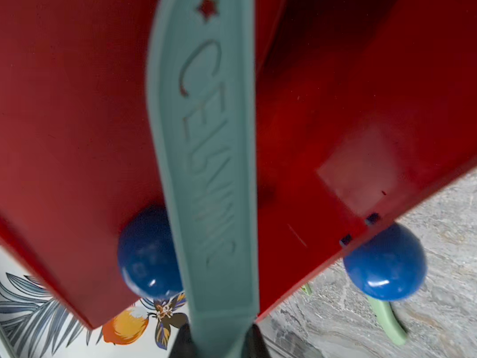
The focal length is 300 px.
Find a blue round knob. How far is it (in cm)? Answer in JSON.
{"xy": [387, 265], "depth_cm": 10.0}
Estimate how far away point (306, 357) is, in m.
0.461
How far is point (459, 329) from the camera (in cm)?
23.4
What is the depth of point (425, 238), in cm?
22.8
